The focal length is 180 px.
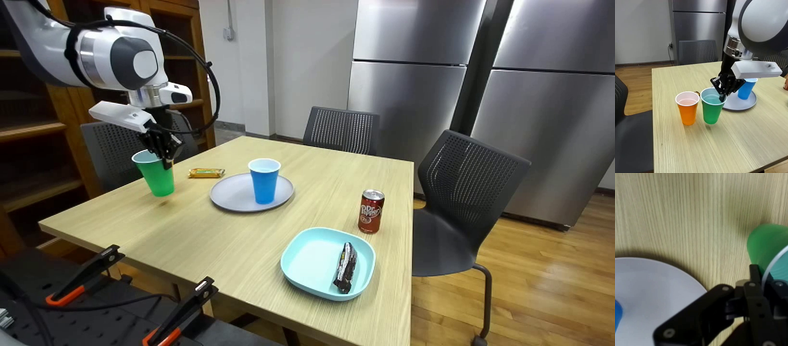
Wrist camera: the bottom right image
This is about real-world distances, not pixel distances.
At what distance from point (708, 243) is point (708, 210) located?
52mm

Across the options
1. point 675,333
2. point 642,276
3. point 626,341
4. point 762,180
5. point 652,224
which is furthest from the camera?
point 626,341

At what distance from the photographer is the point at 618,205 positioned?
10.23 inches

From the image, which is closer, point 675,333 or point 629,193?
point 675,333

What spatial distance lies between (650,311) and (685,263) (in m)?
0.114

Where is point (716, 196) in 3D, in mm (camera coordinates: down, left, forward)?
(-88, -20, 255)

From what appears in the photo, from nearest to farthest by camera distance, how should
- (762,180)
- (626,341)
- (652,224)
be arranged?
(762,180)
(652,224)
(626,341)

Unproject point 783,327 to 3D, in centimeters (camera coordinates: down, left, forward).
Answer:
(3.3, -4.0, 8.6)

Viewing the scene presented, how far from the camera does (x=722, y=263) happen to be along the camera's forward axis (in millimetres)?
305

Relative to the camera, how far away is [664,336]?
84 millimetres

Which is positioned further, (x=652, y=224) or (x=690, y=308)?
(x=652, y=224)

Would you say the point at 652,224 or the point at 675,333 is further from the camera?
the point at 652,224

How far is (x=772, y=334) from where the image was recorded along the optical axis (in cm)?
7.2

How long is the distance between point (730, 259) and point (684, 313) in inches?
8.35

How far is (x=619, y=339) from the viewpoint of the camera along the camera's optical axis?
0.372 m

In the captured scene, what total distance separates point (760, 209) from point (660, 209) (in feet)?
0.471

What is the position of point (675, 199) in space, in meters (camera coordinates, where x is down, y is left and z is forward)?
(-0.082, 0.035, 0.256)

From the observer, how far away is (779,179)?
0.244m

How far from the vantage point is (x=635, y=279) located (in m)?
0.310

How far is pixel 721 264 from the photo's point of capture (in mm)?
305

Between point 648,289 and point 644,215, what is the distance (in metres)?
0.125

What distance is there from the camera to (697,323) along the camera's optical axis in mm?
91

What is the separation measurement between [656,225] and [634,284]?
11.0cm
